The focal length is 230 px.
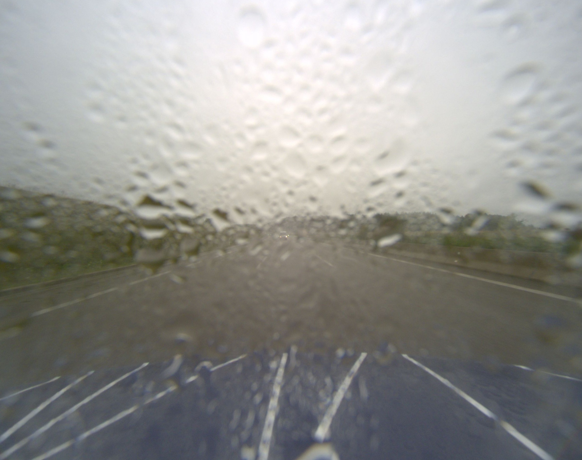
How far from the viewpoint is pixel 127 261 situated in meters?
15.7

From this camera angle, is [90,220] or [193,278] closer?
[193,278]

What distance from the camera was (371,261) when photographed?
12.9 meters

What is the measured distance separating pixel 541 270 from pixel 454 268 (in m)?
3.09

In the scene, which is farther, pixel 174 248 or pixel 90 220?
pixel 174 248

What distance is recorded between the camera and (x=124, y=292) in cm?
714

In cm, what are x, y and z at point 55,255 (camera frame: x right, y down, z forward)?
(-1233, 133, 1186)

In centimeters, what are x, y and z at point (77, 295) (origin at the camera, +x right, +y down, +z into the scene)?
(-652, 201, 689)

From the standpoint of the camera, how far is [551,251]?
273 inches

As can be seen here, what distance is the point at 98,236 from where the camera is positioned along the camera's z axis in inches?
632

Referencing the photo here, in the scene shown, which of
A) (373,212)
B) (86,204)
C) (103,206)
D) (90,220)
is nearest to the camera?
(373,212)

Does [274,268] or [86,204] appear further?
[86,204]

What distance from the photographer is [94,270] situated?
12.8 meters

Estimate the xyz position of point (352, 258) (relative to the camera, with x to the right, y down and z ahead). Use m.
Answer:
(3.85, 1.78, 14.55)

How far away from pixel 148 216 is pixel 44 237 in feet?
54.9

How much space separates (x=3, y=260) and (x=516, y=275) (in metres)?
19.1

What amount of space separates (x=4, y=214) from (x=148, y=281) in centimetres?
1127

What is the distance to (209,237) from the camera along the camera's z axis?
1480 inches

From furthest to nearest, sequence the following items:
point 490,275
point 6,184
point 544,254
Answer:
point 6,184
point 490,275
point 544,254

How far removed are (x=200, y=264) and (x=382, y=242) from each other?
13.7 meters

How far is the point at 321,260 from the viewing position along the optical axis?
46.2ft

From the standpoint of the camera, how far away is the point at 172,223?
3153 centimetres

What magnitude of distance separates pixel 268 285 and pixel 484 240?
28.9 ft
